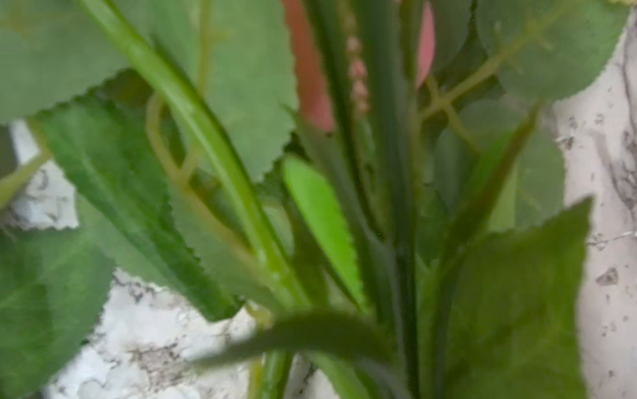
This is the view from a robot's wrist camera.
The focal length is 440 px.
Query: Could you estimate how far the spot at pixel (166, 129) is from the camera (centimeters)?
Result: 10.2
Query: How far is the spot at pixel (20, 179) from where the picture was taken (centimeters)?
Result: 11.1
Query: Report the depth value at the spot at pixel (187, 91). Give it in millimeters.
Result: 94
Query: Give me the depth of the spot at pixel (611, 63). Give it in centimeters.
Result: 14.8
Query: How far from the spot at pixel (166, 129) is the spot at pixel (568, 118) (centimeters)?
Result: 12.6
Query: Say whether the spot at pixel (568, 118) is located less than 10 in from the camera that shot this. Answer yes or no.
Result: yes
